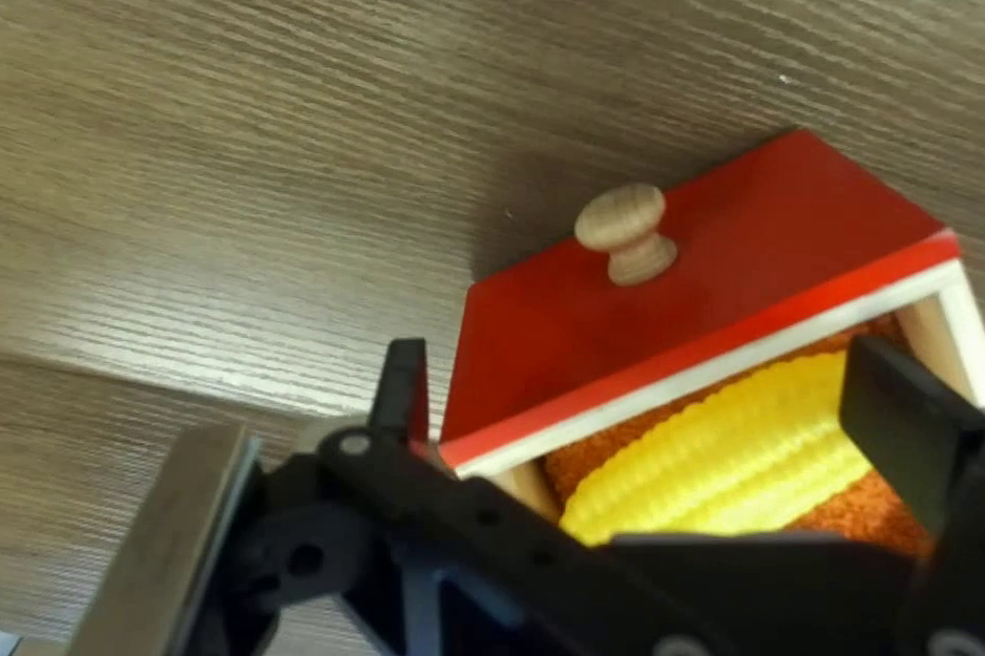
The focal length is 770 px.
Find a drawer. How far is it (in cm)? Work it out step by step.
Position in the image: (709, 279)
Opposite edges: (461, 330), (961, 261)
Size in pixels = sqrt((961 - 461)**2 + (330 - 261)**2) = 505 px
Actual size ~ 12.8 cm
Depth = focal length * actual size / size in pixels = 770 * 12.8 / 505 = 19.5 cm
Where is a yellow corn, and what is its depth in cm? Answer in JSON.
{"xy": [729, 448], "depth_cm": 18.1}
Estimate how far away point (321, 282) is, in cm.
26.1
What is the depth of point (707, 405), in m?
0.186
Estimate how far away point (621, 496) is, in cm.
19.2
